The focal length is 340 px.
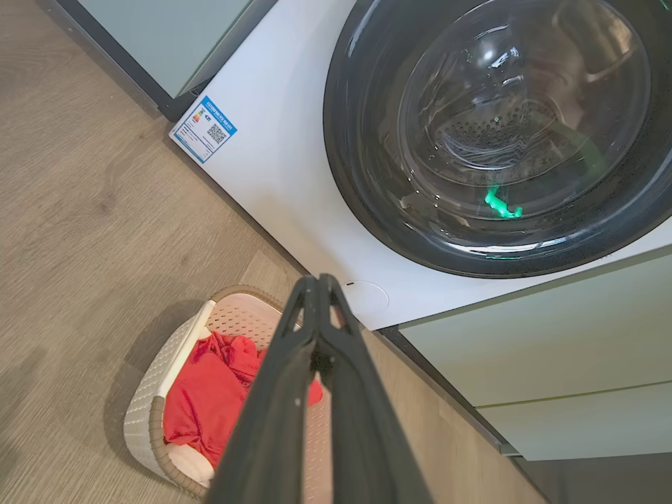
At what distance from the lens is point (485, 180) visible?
0.520 meters

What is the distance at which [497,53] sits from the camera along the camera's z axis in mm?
402

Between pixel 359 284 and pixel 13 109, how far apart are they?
0.630m

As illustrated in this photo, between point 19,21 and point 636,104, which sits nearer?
point 636,104

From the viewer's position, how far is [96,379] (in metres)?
0.407

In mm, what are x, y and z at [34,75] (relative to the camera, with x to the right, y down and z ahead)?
(-452, -264, 475)

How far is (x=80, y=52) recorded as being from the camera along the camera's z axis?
1.778ft

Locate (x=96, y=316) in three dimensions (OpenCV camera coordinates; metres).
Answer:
(-0.309, 0.084, 0.432)

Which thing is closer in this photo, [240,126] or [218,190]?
[240,126]

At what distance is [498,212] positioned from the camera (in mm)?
530

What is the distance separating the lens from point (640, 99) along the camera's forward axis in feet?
1.259

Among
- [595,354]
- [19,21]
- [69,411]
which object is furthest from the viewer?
[595,354]

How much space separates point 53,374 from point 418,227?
517 millimetres

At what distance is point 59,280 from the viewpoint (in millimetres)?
414

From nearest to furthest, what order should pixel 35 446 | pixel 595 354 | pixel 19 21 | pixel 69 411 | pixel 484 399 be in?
pixel 35 446 → pixel 69 411 → pixel 19 21 → pixel 595 354 → pixel 484 399

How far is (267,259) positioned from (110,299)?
0.979ft

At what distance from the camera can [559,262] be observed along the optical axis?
0.521 meters

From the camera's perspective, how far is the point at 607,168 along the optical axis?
0.447 metres

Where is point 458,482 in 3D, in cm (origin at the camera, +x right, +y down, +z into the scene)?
(33.3, 63.0, 94.5)

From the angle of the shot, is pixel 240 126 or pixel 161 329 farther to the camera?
pixel 240 126

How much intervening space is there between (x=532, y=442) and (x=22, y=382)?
1.308m

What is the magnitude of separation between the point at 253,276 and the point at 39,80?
45.5 cm

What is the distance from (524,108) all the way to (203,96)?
460 millimetres
